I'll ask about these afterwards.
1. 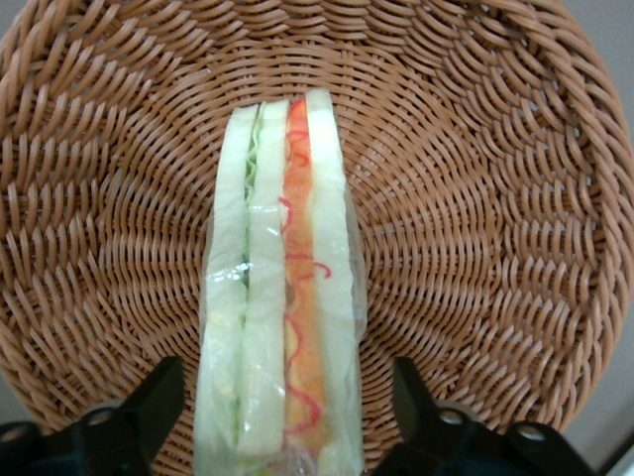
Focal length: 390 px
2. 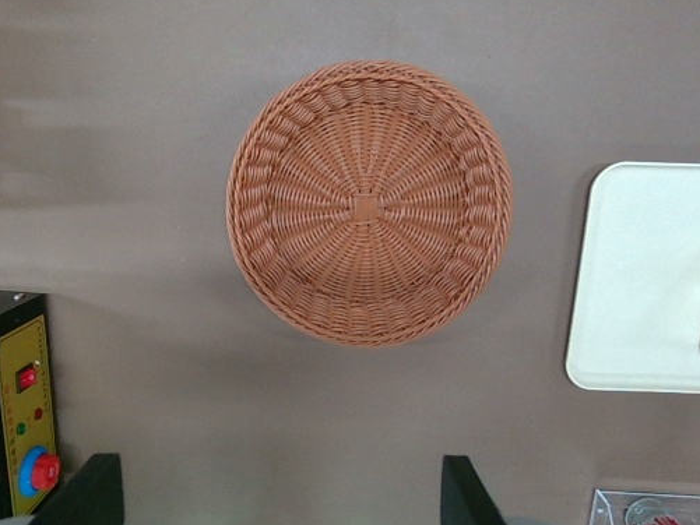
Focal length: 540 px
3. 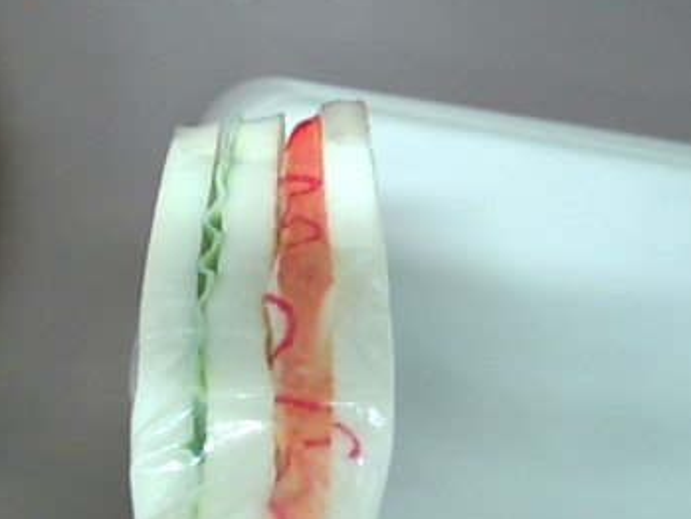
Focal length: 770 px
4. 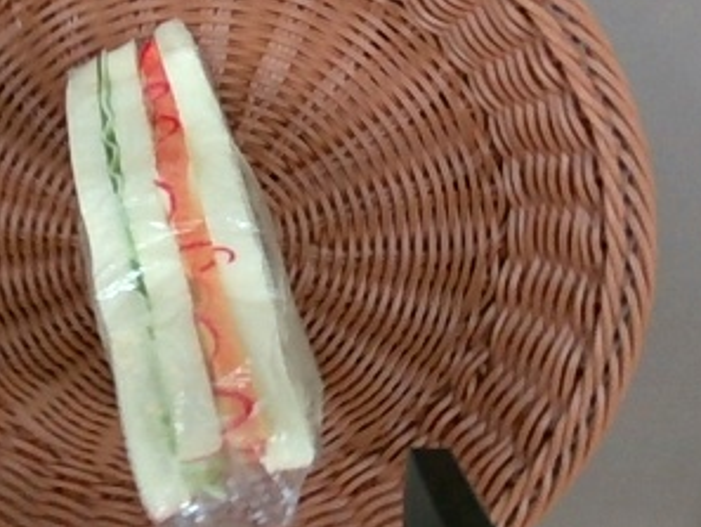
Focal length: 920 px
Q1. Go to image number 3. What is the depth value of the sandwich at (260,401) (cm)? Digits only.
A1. 12.9

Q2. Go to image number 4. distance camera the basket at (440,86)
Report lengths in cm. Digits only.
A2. 32.9

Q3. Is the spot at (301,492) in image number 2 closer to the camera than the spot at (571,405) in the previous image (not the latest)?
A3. no

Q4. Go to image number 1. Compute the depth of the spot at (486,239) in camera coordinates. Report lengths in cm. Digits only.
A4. 20.3

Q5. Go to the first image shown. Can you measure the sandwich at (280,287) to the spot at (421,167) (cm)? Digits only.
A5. 11.1

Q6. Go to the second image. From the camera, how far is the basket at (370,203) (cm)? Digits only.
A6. 60.3

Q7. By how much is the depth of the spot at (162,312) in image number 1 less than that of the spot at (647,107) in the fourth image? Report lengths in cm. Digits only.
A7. 13.6

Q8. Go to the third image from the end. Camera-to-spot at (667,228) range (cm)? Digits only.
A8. 61.8

